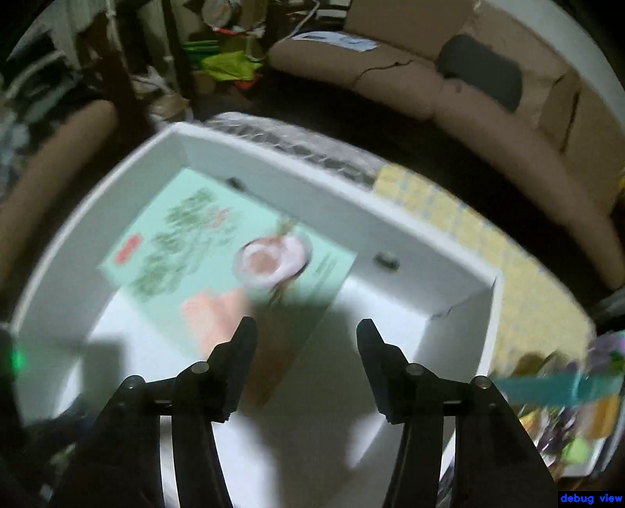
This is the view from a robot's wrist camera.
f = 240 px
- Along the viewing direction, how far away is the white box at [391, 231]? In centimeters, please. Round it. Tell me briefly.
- Estimated at 15 centimeters.
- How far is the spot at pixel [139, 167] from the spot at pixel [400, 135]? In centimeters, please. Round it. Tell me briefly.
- Best guess: 74 centimeters.
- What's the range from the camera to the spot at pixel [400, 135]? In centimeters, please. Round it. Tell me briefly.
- About 66 centimeters.
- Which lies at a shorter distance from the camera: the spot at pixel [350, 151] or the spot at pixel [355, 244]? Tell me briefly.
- Closer: the spot at pixel [355, 244]
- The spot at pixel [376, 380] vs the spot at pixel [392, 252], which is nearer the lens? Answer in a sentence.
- It's the spot at pixel [376, 380].
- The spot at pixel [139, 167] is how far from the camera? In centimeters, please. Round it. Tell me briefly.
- 16 centimeters, roughly.
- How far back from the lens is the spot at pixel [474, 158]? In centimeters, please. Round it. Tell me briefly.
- Looks like 55 centimeters.
